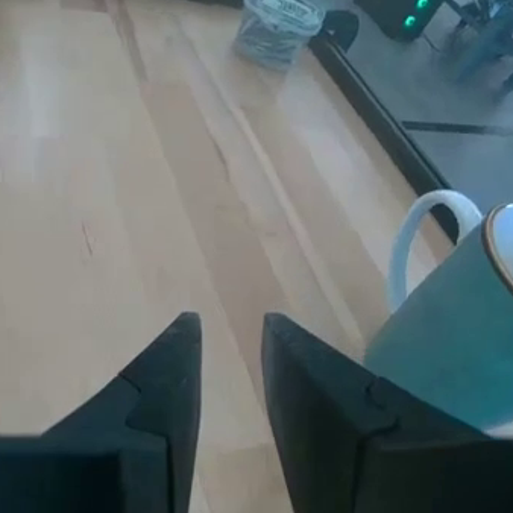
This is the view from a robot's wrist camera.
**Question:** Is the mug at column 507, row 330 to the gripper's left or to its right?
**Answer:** Right

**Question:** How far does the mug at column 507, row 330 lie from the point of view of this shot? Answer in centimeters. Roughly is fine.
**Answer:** 22 cm

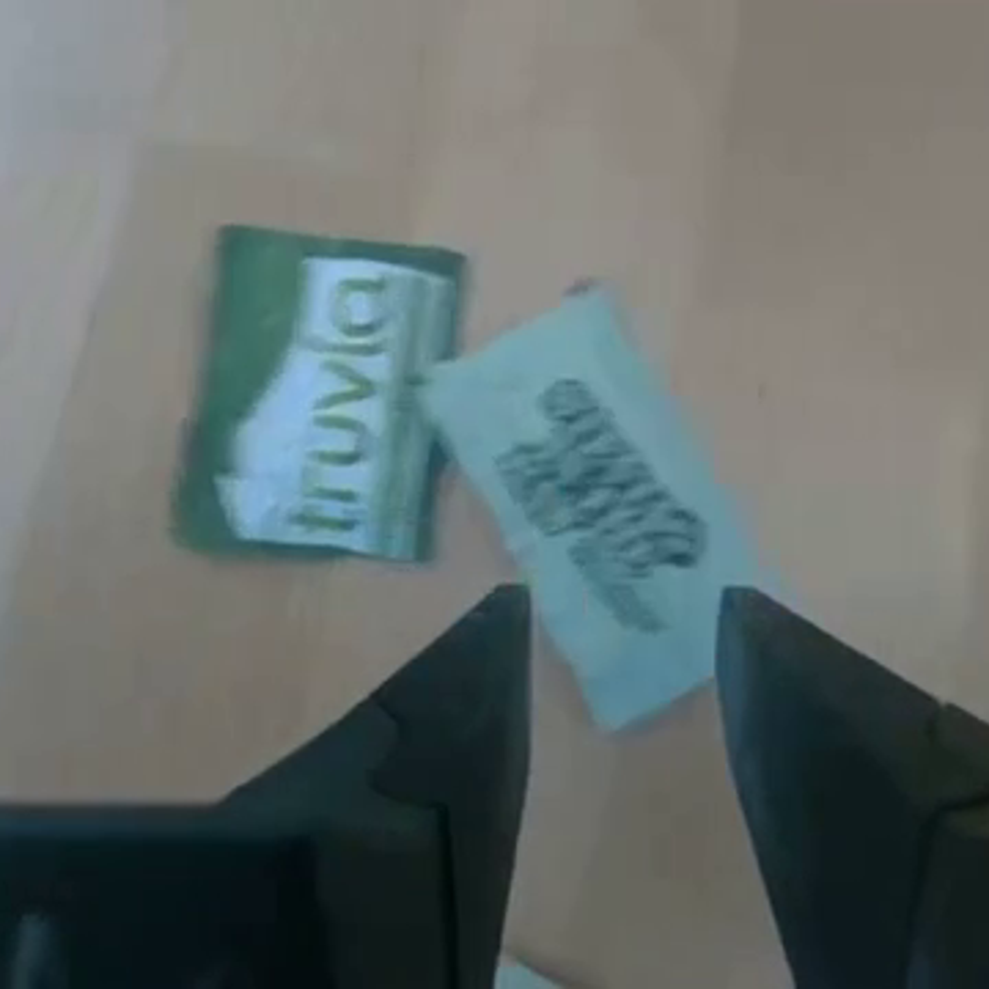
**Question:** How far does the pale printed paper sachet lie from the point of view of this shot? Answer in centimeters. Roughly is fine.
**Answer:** 14 cm

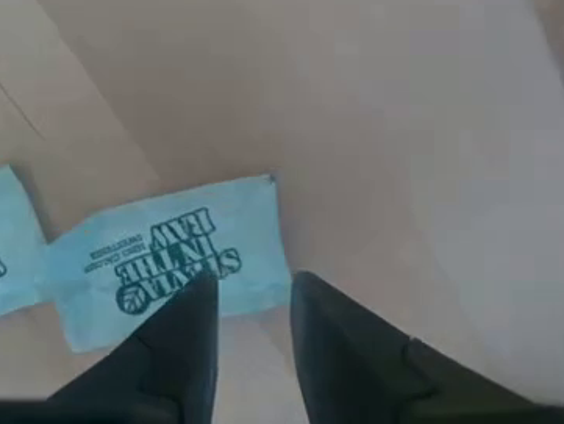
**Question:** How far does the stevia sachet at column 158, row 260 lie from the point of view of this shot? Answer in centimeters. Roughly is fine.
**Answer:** 13 cm

